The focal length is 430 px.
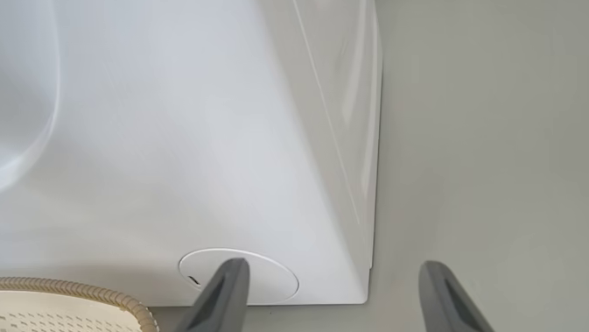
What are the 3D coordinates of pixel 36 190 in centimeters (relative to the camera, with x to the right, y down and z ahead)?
(-18.2, 1.8, 31.0)

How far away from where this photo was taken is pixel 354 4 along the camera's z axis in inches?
15.89

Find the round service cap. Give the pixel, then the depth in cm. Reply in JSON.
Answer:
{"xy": [271, 278], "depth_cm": 37.0}

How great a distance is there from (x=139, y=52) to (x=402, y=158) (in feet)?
1.214

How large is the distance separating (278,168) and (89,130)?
110 mm

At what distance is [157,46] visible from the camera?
0.669 feet

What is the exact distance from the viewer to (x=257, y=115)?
0.227m

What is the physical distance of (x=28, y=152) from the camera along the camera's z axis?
0.288 metres

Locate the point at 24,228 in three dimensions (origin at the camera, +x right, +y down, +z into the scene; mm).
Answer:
(-222, 51, 359)

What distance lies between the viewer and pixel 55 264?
409mm

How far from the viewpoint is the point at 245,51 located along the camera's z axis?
19.9 centimetres

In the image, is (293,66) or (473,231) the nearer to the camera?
(293,66)

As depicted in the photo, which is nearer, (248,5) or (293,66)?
(248,5)

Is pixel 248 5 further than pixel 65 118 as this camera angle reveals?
No

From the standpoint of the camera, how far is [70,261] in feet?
1.307

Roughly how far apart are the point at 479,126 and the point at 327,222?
30.6cm

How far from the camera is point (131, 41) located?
0.204 metres

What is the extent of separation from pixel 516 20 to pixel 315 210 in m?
0.512
